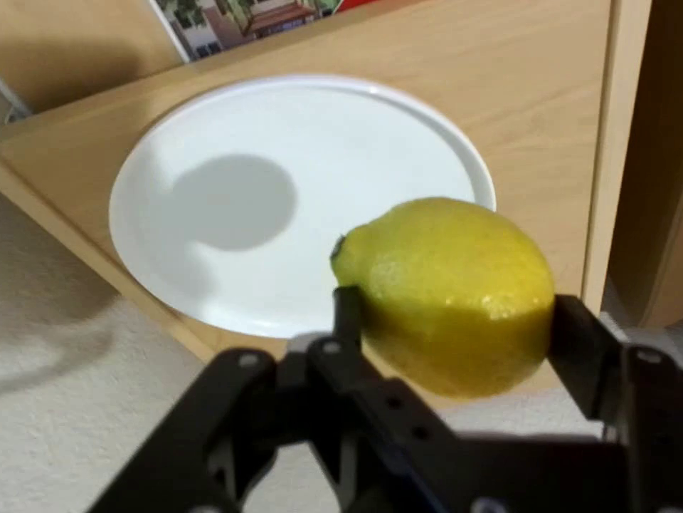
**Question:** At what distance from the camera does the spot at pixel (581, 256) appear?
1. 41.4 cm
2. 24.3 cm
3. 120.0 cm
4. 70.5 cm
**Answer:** 1

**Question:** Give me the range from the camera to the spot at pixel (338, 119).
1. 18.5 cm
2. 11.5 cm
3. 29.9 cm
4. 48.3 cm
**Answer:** 3

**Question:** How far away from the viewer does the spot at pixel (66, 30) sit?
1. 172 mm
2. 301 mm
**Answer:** 2

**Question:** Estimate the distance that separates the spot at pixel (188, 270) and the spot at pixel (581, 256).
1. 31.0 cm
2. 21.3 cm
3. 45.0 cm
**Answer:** 1

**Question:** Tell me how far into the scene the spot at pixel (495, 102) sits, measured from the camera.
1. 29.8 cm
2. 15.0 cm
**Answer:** 1

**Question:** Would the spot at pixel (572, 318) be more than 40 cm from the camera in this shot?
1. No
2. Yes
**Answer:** 1

